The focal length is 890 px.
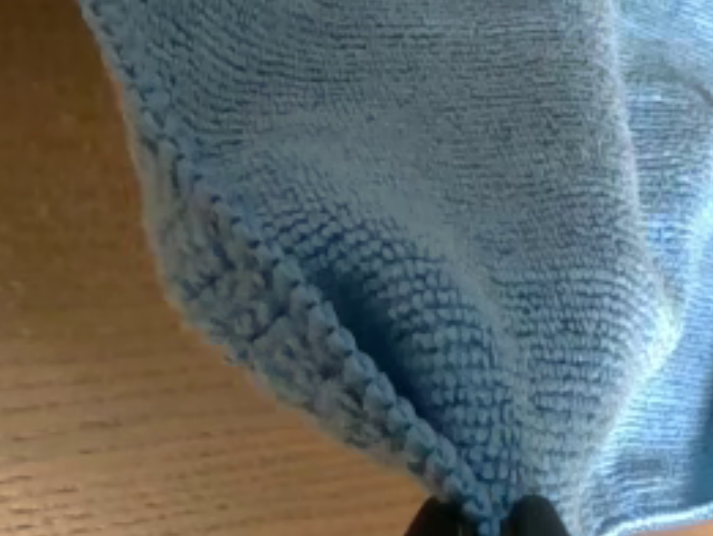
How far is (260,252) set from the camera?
11.1 centimetres

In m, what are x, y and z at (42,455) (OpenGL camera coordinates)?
(-0.057, -0.034, -0.174)

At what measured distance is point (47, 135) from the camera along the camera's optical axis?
0.166 m

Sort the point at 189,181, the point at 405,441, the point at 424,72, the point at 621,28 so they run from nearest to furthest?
the point at 405,441
the point at 189,181
the point at 424,72
the point at 621,28

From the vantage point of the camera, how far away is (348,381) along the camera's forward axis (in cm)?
10.0

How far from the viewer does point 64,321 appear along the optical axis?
0.172m

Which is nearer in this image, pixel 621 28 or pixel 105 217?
pixel 105 217

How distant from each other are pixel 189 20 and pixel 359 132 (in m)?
0.033

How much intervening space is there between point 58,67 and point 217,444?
0.079m

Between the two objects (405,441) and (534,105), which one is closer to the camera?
(405,441)

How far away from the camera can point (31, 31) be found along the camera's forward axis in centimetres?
16.2

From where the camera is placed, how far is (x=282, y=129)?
0.147 metres

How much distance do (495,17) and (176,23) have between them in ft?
0.200

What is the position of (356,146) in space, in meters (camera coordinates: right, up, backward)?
(0.001, 0.020, -0.147)

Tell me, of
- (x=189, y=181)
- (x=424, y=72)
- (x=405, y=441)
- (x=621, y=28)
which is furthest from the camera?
(x=621, y=28)

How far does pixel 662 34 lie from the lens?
0.663 ft

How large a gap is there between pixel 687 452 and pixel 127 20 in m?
0.160

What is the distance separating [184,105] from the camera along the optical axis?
0.144m

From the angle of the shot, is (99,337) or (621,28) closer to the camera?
(99,337)

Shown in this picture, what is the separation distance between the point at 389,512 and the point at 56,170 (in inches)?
4.09

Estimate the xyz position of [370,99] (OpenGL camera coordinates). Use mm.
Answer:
(3, 30, -156)

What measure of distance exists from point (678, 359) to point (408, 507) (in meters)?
0.074

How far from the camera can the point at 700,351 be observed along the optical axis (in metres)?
0.214
